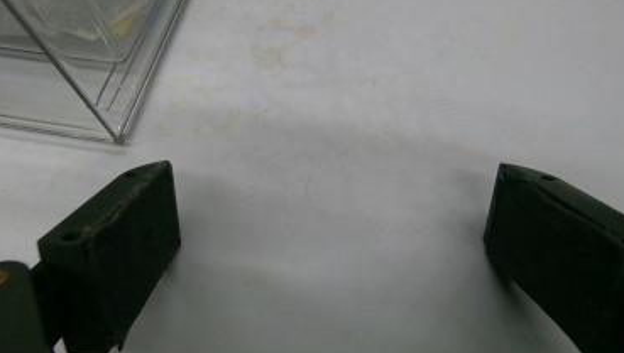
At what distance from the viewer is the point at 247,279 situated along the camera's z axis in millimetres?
96

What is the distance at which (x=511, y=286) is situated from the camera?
98 mm

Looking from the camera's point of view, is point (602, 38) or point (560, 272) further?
point (602, 38)

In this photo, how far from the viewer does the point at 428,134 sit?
11.8 centimetres

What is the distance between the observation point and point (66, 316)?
0.06 m

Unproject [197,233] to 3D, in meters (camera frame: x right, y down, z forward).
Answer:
(-0.032, 0.016, 0.100)

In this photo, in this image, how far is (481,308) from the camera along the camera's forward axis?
0.10 metres

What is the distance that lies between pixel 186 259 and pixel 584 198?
92mm

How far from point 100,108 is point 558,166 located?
14.5cm

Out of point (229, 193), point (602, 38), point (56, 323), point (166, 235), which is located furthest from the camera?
point (602, 38)

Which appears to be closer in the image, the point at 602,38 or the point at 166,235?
the point at 166,235

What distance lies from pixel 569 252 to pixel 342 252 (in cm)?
5.0

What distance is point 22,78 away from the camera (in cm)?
11.9

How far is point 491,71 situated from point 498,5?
35 millimetres

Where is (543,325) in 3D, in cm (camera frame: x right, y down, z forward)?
(5.9, 3.8, 9.5)

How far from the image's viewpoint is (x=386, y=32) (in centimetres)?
13.6

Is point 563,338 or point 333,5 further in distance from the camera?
point 333,5

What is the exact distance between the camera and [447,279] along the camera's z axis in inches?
3.88

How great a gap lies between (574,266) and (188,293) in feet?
0.28

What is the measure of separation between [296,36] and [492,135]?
7.5cm

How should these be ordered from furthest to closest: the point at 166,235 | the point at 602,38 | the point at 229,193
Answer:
the point at 602,38 > the point at 229,193 > the point at 166,235

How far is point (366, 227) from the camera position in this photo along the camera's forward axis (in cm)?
10.4

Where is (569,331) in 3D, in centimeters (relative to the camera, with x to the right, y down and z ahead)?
(4.8, 2.9, 7.0)
